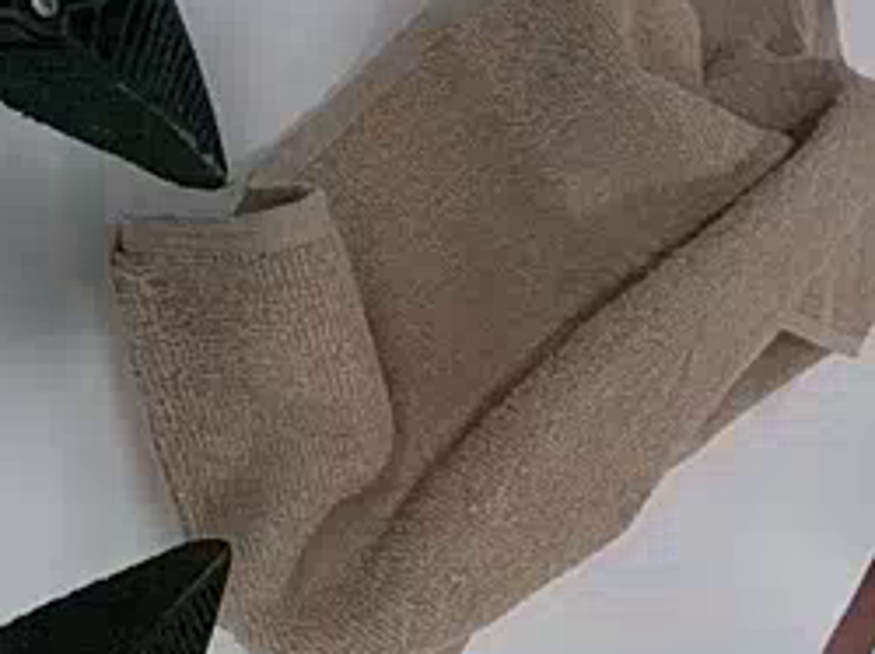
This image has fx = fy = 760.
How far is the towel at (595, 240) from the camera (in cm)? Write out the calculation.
Real span ≈ 25.9 cm
Endpoints: (191, 527), (845, 64)
Span in pixels = sqrt((845 - 191)^2 + (527 - 64)^2) = 801 px
Distance from the camera = focal length * real span / span in pixels = 760 * 25.9 / 801 = 24.6 cm
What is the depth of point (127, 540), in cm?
22.3
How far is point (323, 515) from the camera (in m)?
0.22
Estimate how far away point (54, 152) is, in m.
0.19
